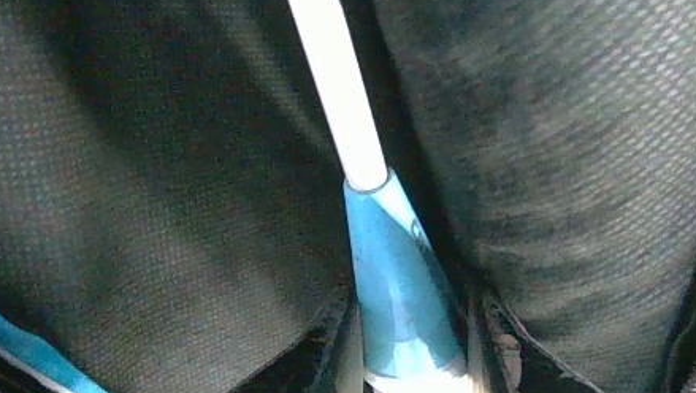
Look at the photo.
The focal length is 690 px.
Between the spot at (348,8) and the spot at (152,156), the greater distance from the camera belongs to the spot at (152,156).
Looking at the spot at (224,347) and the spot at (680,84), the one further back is the spot at (224,347).
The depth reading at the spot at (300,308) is 17 cm.
